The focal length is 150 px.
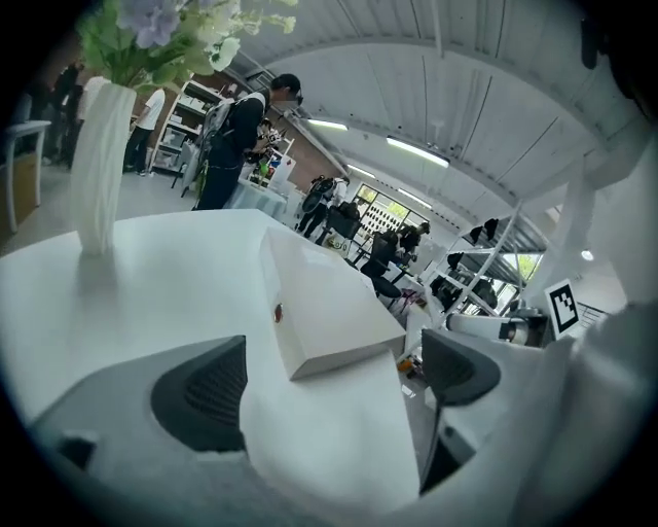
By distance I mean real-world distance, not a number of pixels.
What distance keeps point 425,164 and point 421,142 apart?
2.537 ft

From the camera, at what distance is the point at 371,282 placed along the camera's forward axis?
25.97 inches

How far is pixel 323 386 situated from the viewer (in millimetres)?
177

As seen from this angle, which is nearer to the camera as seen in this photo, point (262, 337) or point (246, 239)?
point (262, 337)

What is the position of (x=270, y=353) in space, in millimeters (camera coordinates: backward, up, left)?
(-181, -122, 81)

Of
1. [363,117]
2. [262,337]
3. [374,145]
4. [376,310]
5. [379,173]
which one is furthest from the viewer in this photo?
[379,173]

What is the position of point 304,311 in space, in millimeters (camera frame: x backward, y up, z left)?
(-202, -67, 37)

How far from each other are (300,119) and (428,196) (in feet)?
14.233

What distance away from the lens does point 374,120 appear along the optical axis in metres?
2.519

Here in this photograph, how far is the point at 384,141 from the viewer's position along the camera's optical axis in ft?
10.036

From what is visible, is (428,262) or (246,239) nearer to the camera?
(246,239)

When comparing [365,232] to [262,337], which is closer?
[262,337]

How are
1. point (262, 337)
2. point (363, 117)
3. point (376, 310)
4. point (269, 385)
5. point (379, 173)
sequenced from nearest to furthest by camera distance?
point (269, 385), point (262, 337), point (376, 310), point (363, 117), point (379, 173)

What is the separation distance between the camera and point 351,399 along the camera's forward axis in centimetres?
17.5

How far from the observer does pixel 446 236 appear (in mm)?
4507

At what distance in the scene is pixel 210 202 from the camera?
105.6 centimetres

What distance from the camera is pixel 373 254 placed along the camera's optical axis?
2086 millimetres

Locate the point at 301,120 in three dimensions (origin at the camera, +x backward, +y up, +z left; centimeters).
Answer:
(-362.4, 416.4, 89.9)

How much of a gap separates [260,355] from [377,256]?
210.8 cm

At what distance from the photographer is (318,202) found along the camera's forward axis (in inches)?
105.64

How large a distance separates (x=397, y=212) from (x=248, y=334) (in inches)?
207.44

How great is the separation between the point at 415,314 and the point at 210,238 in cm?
292.4

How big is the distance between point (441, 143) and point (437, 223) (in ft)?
10.403
